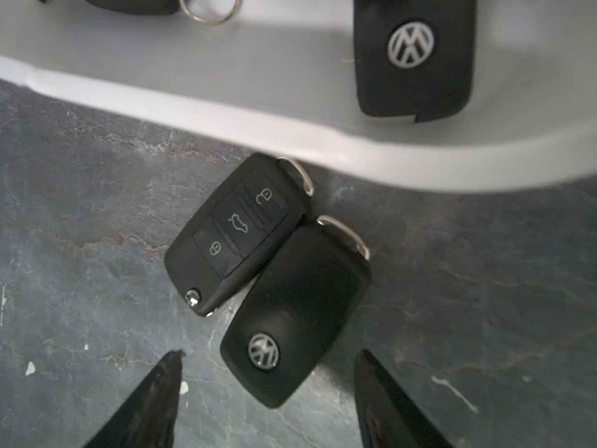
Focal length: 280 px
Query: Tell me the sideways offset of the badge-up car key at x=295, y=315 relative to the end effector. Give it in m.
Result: Maybe 0.009 m right.
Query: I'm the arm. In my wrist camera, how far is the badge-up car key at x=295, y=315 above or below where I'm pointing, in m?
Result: A correction of 0.009 m up.
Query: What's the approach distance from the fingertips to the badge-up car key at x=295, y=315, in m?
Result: 0.008 m or so.
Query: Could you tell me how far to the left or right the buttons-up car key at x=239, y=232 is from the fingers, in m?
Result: Roughly 0.012 m left.
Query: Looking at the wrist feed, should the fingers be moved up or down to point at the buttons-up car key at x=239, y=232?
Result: Shift up.
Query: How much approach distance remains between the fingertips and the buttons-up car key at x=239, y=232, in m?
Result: 0.026 m more.
